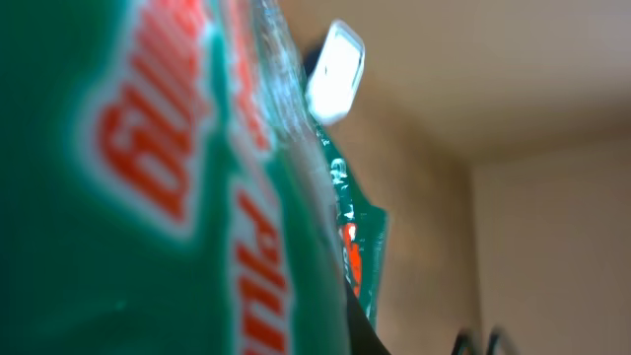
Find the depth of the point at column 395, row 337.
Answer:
591 millimeters.
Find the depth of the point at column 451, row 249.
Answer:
818 millimeters.
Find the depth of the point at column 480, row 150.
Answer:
1009 millimeters.
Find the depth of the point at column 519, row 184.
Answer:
957 millimeters.
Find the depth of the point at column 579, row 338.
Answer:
775 millimeters.
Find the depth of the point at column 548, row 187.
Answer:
901 millimeters.
